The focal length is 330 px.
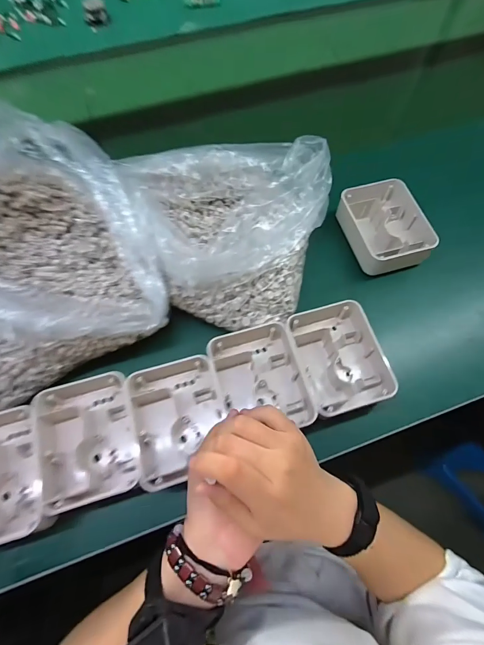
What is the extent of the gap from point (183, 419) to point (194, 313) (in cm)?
13.1

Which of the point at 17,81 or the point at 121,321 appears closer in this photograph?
the point at 121,321

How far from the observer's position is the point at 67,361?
384mm

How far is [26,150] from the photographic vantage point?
347mm

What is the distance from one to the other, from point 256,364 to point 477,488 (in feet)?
2.749

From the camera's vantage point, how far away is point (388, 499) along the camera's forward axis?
3.282 feet

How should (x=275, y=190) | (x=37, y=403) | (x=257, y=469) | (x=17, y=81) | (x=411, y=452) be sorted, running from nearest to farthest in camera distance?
(x=257, y=469), (x=37, y=403), (x=275, y=190), (x=17, y=81), (x=411, y=452)

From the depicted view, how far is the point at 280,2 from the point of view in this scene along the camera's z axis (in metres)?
0.769

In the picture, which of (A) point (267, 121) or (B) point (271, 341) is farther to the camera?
(A) point (267, 121)

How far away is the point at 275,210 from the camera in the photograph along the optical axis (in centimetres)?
43.2

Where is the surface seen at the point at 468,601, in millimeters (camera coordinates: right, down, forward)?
(187, 231, 246)

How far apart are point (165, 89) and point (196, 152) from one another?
44.4cm

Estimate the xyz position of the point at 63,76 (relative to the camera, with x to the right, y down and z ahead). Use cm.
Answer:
(-35.5, -48.7, 69.9)

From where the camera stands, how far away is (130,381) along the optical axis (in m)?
0.366

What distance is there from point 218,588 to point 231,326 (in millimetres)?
264

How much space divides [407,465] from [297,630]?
90.2 centimetres

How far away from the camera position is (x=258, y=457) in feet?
0.688

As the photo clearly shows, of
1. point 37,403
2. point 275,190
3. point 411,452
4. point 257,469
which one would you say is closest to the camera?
point 257,469

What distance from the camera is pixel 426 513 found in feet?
3.028

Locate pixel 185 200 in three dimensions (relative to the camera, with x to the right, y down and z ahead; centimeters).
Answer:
(-7.6, -16.3, 45.9)

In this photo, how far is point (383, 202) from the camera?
500mm

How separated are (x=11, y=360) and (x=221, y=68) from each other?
753 mm

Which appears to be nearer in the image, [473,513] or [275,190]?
[275,190]
